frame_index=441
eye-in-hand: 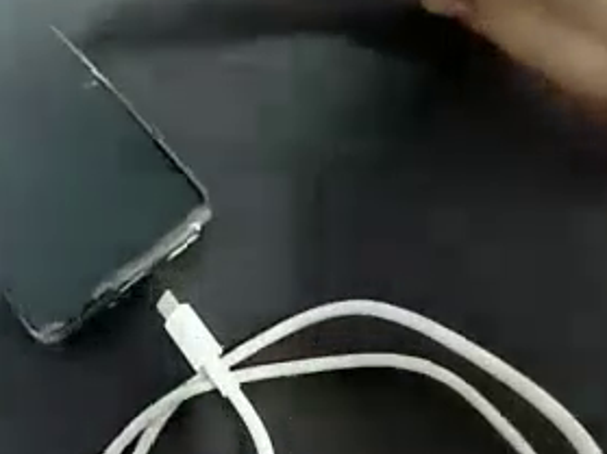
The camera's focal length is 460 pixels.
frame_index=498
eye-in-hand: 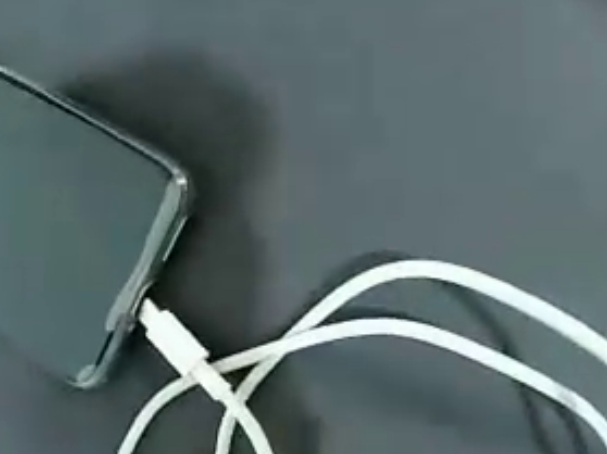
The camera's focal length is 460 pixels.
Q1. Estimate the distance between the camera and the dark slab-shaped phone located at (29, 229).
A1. 136 mm

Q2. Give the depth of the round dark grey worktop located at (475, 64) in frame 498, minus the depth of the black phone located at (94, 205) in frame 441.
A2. -42 mm

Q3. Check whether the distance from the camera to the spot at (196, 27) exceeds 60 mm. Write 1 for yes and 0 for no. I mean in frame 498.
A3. 1

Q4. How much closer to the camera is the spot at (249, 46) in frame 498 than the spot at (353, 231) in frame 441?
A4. 28 mm

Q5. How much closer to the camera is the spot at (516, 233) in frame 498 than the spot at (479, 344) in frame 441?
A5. 21 mm

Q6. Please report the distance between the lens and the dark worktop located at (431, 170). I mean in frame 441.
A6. 166 mm

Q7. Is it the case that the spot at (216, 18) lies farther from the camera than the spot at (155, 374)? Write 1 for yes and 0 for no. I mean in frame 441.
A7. 1

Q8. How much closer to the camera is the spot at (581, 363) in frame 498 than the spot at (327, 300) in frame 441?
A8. 31 mm

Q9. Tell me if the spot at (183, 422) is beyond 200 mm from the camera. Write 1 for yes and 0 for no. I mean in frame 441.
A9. 0

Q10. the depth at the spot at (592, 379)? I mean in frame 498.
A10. 111 mm

